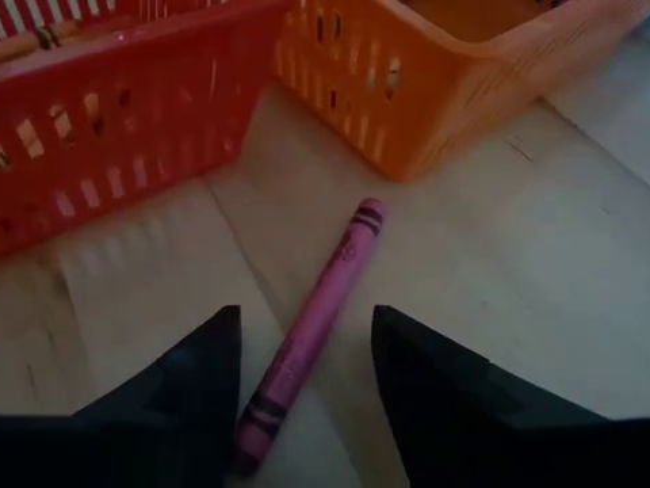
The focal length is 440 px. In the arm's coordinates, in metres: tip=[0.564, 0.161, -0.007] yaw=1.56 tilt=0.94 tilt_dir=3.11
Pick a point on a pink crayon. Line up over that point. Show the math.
Pink crayon: at (310, 332)
Spot straight below the gripper: (310, 320)
Gap right in the picture ≈ -0.001 m
Gap up in the picture ≈ -0.005 m
Picture right, in the arm's axes = (cos(yaw), sin(yaw)) = (cos(1.56), sin(1.56)) = (0.011, 1.000)
Picture up, in the arm's axes = (-sin(yaw), cos(yaw)) = (-1.000, 0.011)
Move = gap right · picture right + gap up · picture up = -0.001 · (0.011, 1.000) + (-0.005) · (-1.000, 0.011) = (0.005, -0.001) m
New position = tip + move = (0.564, 0.161) + (0.005, -0.001) = (0.569, 0.160) m
Length of the move = √(0.005² + (-0.001)²) = 0.005 m
Lined up to begin with (within 0.02 m)? 0.005 < 0.02, so yes
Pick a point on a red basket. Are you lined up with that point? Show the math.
Red basket: at (33, 136)
Spot straight below the gripper: (310, 320)
Gap right in the picture ≈ -0.062 m
Gap up in the picture ≈ 0.026 m
Picture right, in the arm's axes = (cos(yaw), sin(yaw)) = (cos(1.56), sin(1.56)) = (0.011, 1.000)
Picture up, in the arm's axes = (-sin(yaw), cos(yaw)) = (-1.000, 0.011)
Move = gap right · picture right + gap up · picture up = -0.062 · (0.011, 1.000) + 0.026 · (-1.000, 0.011) = (-0.027, -0.062) m
New position = tip + move = (0.564, 0.161) + (-0.027, -0.062) = (0.537, 0.099) m
Length of the move = √((-0.027)² + (-0.062)²) = 0.068 m
Lined up (within 0.02 m)? 0.068 ≥ 0.02, so no
